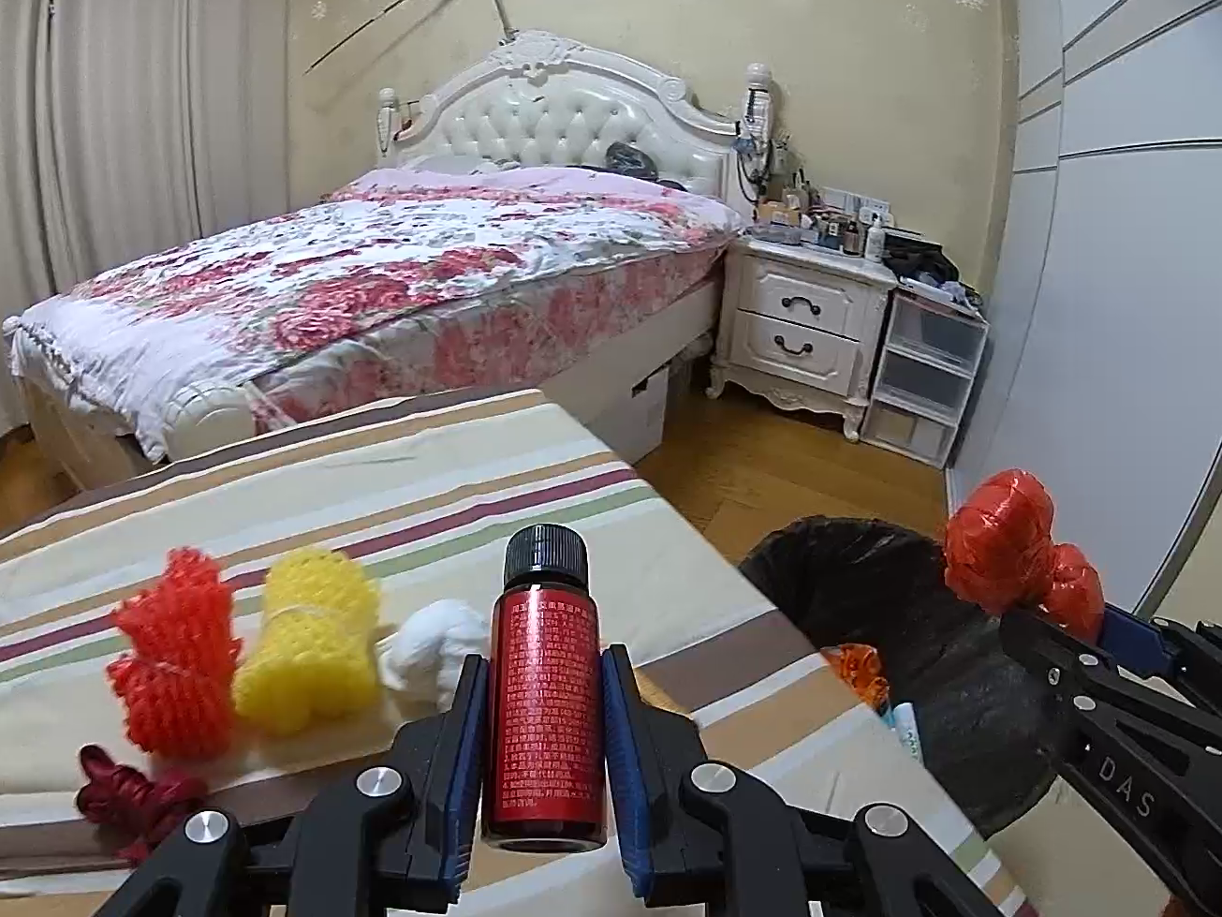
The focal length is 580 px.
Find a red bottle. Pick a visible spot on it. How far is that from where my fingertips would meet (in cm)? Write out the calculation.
Where the fingertips would meet: at (542, 678), depth ≈ 13.1 cm
Red bottle: at (543, 793), depth ≈ 9.3 cm
Ahead = object depth − fingertip depth = 9.3 − 13.1 = -3.8 cm
Right of the fingertips ≈ 0.0 cm
Down from the fingertips ≈ 1.1 cm
Total distance = √(ahead² + right² + down²) = √((-3.8)² + 0.0² + 1.1²) = 4.0 cm
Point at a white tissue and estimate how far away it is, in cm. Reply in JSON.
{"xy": [423, 654], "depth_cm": 19.2}
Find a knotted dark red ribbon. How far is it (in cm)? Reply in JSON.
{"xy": [116, 798], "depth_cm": 14.9}
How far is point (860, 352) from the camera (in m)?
1.51
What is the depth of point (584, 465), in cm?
34.3
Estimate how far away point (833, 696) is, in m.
0.21
